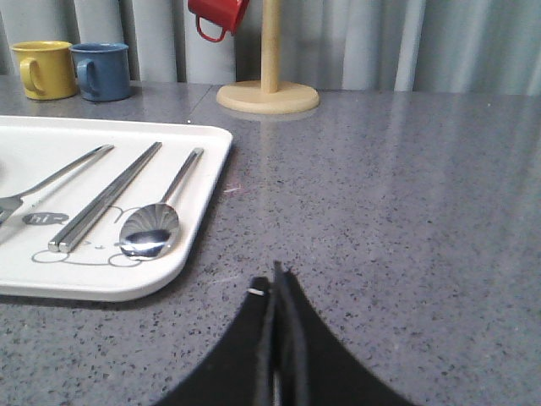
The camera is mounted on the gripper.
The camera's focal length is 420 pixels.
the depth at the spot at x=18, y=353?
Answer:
About 19.3 centimetres.
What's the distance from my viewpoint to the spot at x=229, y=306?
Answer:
About 22.4 centimetres.
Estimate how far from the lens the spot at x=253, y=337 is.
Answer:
About 8.2 centimetres.
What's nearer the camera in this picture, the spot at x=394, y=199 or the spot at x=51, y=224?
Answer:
The spot at x=51, y=224.
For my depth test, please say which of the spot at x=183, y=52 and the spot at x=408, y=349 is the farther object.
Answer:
The spot at x=183, y=52.
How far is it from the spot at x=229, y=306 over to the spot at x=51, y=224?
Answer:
About 15.1 centimetres.
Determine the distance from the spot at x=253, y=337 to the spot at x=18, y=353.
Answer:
About 16.5 centimetres.
